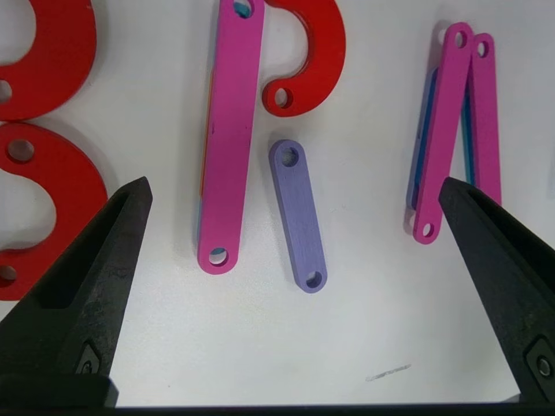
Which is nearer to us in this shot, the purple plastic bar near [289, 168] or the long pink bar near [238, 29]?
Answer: The long pink bar is closer to the camera.
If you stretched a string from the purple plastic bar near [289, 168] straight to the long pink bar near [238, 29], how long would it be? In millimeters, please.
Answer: Looks like 68 mm.
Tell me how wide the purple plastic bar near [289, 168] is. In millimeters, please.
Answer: roughly 19 mm
